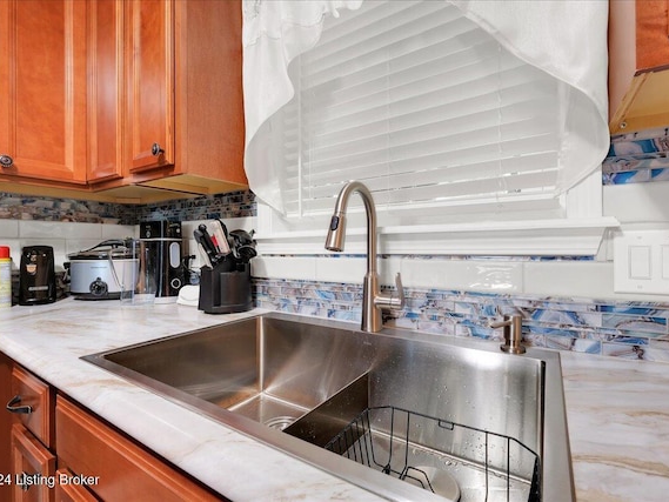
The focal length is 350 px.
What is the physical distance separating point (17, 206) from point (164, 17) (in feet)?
3.50

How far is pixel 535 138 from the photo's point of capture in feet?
2.76

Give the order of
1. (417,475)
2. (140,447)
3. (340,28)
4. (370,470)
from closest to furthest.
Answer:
1. (370,470)
2. (140,447)
3. (417,475)
4. (340,28)

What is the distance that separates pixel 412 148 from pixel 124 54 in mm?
1112

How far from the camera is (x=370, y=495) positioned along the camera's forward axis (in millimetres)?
336

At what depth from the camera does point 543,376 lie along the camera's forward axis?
66 cm

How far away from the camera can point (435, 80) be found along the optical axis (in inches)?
38.3

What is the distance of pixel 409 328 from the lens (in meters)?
0.97

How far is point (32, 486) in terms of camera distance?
80 centimetres

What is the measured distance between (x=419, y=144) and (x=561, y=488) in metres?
0.86

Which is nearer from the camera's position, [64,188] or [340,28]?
[340,28]

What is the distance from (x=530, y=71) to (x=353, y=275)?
0.70 meters

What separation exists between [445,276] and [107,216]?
173 cm

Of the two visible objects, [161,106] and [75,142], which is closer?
[161,106]

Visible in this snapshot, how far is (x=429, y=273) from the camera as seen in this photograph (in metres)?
0.94

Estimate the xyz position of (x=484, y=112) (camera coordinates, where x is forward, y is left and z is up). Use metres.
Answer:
(0.91, -0.39, 0.36)

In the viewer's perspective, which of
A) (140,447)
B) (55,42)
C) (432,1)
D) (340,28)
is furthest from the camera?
(55,42)

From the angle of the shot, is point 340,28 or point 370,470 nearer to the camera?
point 370,470

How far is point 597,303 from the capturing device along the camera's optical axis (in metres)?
0.73

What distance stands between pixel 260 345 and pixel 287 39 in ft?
3.03

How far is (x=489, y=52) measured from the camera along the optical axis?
0.89m

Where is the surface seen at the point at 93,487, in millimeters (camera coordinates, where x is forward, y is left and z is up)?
(611, 409, -402)

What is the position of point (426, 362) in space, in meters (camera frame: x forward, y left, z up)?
(0.81, -0.21, -0.26)
